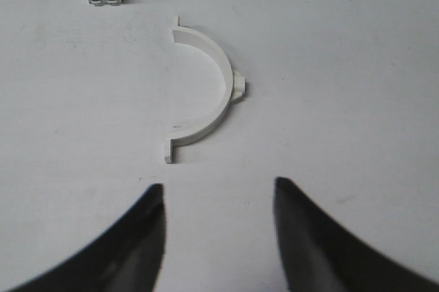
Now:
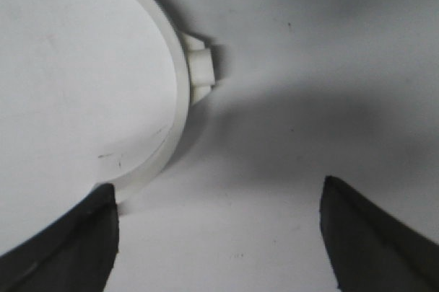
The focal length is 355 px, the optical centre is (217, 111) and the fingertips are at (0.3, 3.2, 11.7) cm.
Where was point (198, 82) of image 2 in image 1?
[236, 88]
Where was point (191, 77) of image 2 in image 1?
[234, 85]
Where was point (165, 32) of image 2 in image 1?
[225, 68]
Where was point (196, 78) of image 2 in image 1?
[236, 86]
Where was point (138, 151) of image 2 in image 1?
[196, 126]
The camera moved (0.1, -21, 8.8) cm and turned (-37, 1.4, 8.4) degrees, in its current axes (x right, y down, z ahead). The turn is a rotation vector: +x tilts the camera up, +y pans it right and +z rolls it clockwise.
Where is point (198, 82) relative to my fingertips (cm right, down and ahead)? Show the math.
Same point in image 1: (236, 88)
Lens distortion: small
Corrected for the turn = (236, 88) rotated by (37, -1.4, -8.4) degrees = (206, -196)
Shift in y = -196 - 82 = -278 px
Pixels from centre = -196 - 111 = -307 px
Depth = (focal length * move down - pixels from centre * move ahead) / shift = (355 * (-21) - (-307) * 8.8) / (-278) = (-7455 - (-2701.6)) / (-278) = -4753.4 / (-278) = 17.1 cm
Right of the camera = (x - centre x) * depth / focal length = (198 - 217) * 17.1 / 355 = -0.9 cm
Down from the camera = (y - centre y) * depth / focal length = (82 - 111) * 17.1 / 355 = -1.4 cm
From the fingertips = (right, down, depth) - fingertips = (-0.9, -1.4, 17.1) - (0.3, 3.2, 11.7) = (-1.2, -4.6, 5.4) cm
Would closing now pinch that exact spot? no
